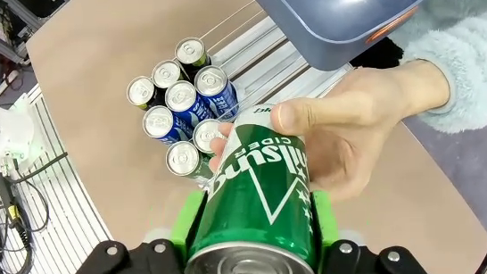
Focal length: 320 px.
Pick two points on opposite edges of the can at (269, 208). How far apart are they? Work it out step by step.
True span: about 4.1 cm
Edges: (204, 208), (310, 208)
Apparent span = 310 - 204 = 106 px
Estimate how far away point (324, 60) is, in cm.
34.9
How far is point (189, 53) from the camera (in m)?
0.533
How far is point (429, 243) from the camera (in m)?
0.510
